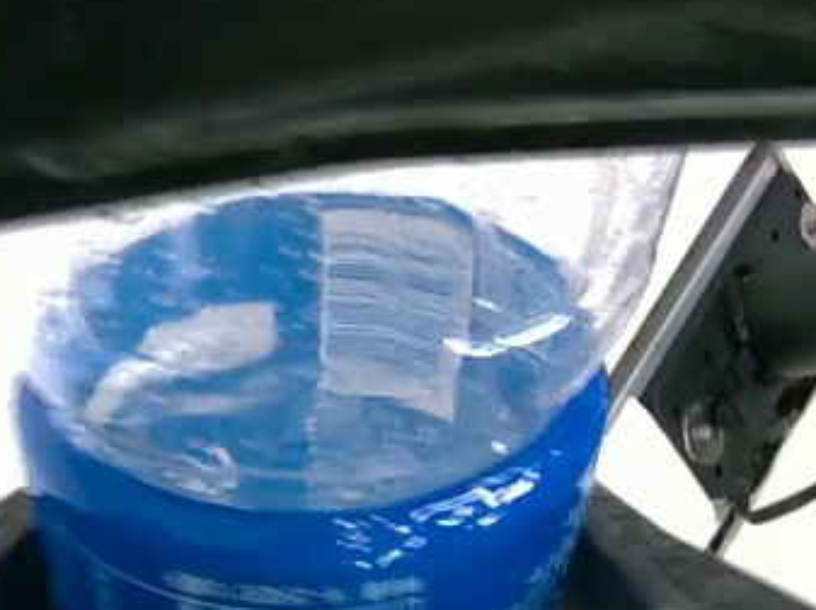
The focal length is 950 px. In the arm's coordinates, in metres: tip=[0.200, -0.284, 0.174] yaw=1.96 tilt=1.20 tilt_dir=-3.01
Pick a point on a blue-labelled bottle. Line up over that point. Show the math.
Blue-labelled bottle: pixel (315, 405)
Going straight down, the gripper lands at: (44, 525)
Error right in the image ≈ -0.028 m (as if seen from straight overhead; perspective puts the point's pixel right of the landing spot)
Error up in the image ≈ 0.001 m
Image right, in the arm's axes = (cos(yaw), sin(yaw)) = (cos(1.96), sin(1.96)) = (-0.379, 0.925)
Image up, in the arm's axes = (-sin(yaw), cos(yaw)) = (-0.925, -0.379)
Move = error right * image right + error up * image up = -0.028 * (-0.379, 0.925) + 0.001 * (-0.925, -0.379) = (0.010, -0.026) m
Goal = tip + move = (0.200, -0.284) + (0.010, -0.026) = (0.210, -0.310) m
Length of the move = sqrt(0.010^2 + (-0.026)^2) = 0.028 m
Lined up before the move (within 0.02 m)? 0.028 >= 0.02, so no
